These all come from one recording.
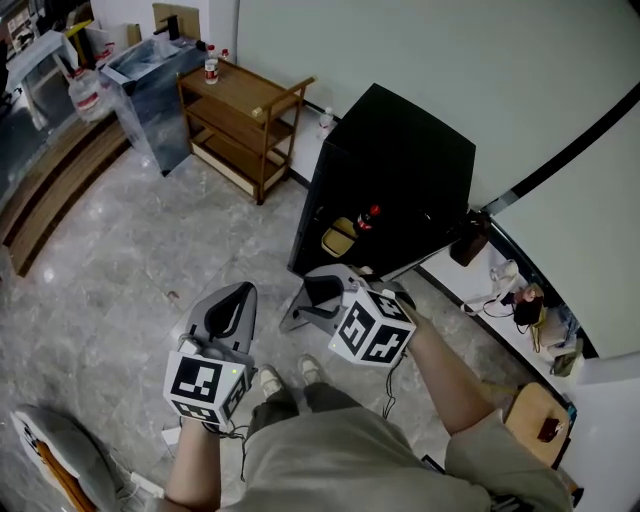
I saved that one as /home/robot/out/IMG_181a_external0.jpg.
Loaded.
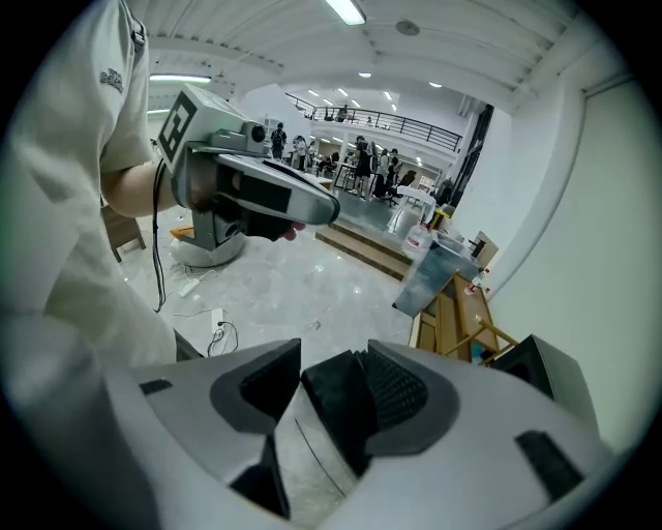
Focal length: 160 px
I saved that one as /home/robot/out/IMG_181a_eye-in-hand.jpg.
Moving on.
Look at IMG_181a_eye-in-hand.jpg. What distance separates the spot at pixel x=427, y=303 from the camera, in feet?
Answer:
4.6
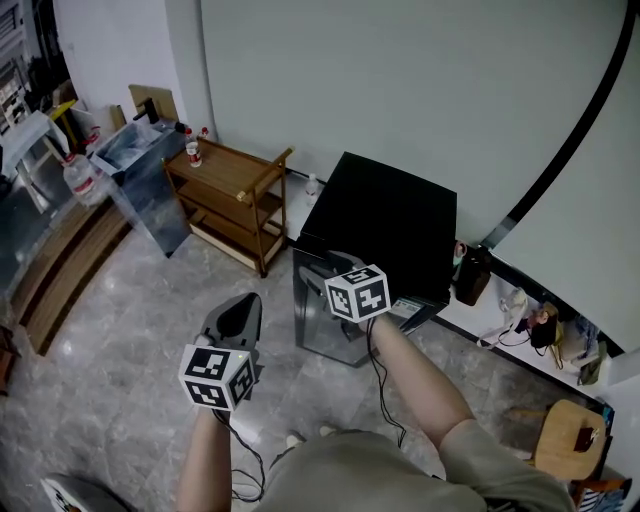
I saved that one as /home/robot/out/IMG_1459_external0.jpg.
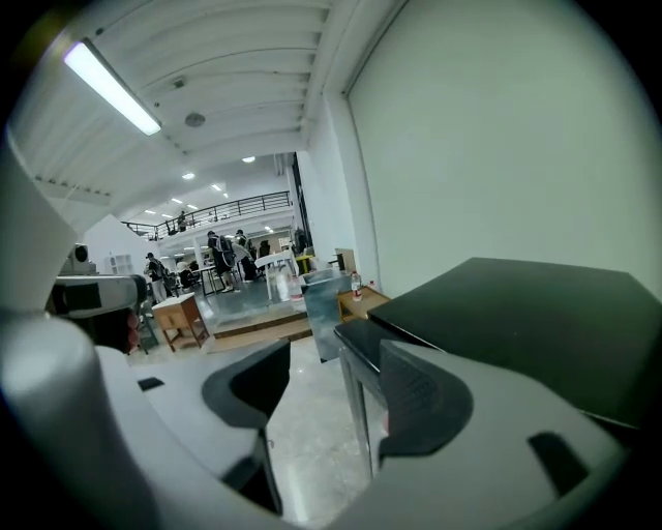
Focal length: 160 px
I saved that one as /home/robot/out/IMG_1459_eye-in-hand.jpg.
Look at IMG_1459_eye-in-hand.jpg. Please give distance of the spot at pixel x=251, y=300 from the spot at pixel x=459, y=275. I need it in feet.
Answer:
11.5
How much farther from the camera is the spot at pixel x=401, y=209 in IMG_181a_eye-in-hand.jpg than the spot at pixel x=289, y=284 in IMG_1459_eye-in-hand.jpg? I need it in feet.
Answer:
1.4
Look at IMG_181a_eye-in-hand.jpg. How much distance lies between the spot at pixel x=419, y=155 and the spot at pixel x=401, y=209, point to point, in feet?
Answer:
16.1
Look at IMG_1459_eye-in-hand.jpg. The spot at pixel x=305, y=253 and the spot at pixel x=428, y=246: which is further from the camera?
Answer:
spot at pixel x=305, y=253
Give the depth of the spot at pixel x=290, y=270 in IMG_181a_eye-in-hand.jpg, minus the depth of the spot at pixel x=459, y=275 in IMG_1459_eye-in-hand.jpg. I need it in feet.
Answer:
4.9
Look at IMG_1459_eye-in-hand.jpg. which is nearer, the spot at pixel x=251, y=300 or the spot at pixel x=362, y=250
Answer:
spot at pixel x=362, y=250
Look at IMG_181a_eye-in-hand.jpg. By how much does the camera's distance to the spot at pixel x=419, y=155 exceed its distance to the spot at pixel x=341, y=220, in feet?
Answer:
8.4
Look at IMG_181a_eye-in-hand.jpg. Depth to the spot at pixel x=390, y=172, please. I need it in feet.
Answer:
15.5
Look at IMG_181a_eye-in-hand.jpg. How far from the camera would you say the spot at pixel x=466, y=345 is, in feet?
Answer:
2.8
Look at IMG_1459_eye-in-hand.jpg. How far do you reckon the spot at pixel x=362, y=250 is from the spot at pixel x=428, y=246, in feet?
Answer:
2.0
